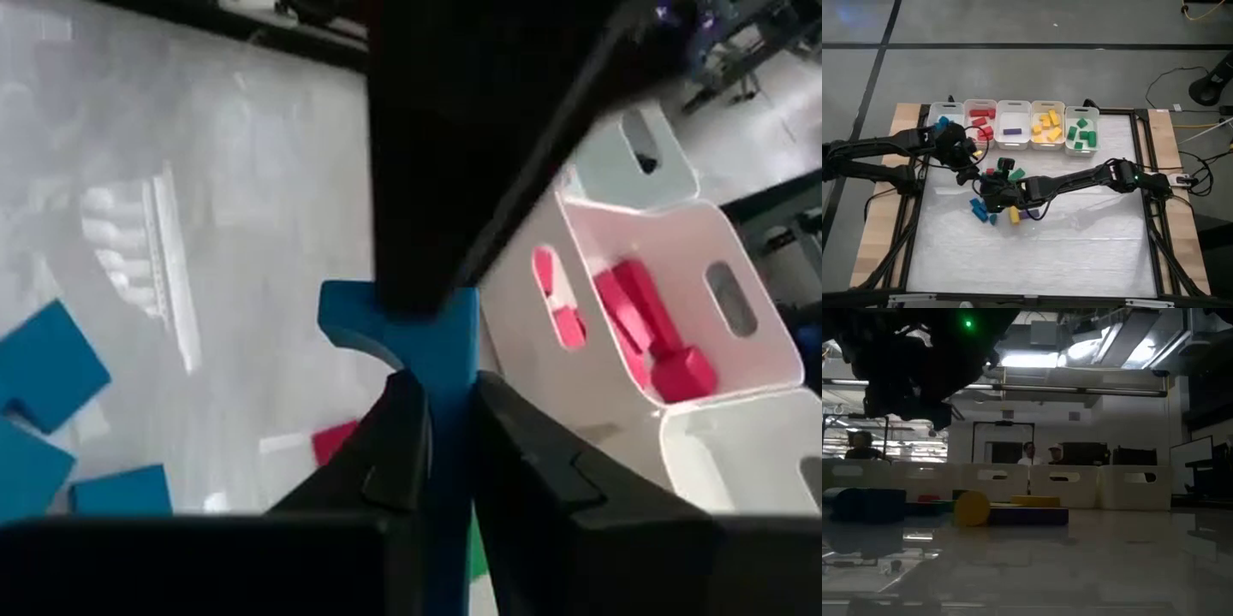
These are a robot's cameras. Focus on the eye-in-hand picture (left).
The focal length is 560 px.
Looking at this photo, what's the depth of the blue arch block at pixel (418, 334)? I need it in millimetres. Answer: It's roughly 102 millimetres from the lens.
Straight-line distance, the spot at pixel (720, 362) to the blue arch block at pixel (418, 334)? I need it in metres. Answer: About 0.372 metres apart.
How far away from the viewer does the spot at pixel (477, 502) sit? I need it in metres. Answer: Around 0.094 metres.
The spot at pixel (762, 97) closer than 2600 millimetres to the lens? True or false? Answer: false
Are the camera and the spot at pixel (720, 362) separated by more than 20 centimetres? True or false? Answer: true
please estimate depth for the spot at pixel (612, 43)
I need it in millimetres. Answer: It's 79 millimetres away.
